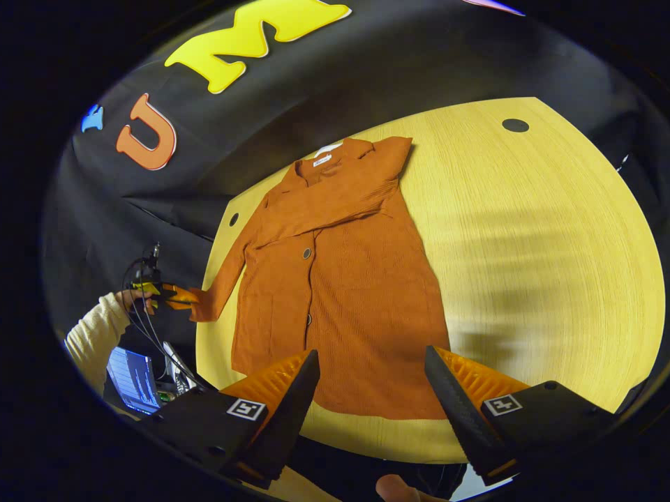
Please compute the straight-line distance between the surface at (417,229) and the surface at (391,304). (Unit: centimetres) I get 12.5 cm.
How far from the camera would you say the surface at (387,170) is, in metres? About 0.356 m from the camera.
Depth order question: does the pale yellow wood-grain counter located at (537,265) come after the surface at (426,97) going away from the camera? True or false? false
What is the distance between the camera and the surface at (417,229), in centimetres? It's roughly 30.1 cm from the lens.
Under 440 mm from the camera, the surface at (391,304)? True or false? true
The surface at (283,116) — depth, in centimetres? Estimated at 41.8 cm.
